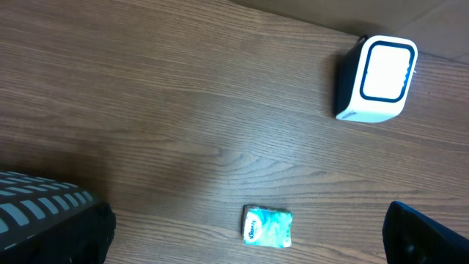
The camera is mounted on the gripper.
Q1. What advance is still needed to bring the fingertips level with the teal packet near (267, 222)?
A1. 19.5 cm

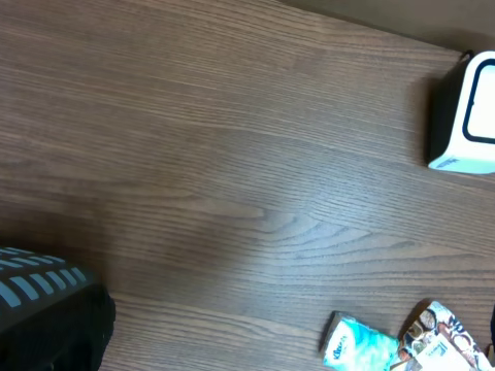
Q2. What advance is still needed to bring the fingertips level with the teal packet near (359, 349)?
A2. 17.6 cm

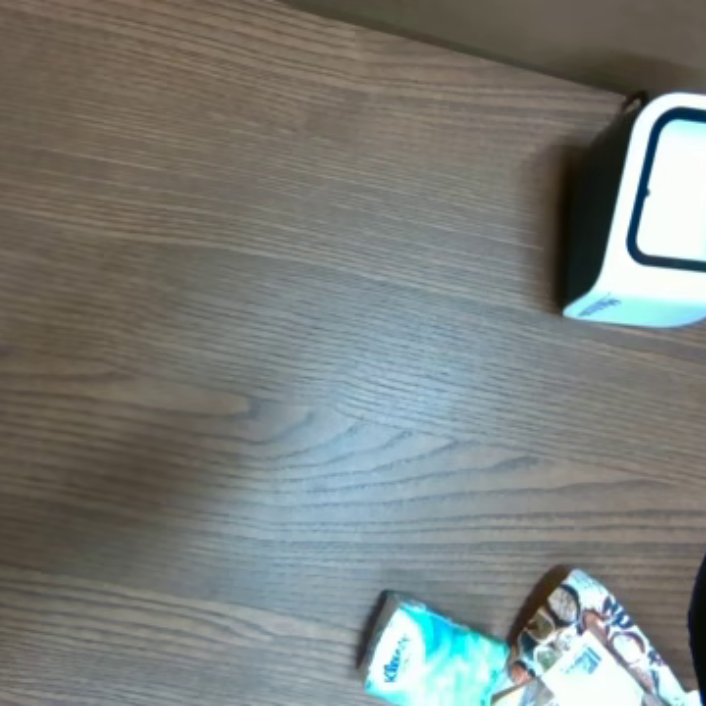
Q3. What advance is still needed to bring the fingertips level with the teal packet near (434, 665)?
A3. 17.5 cm

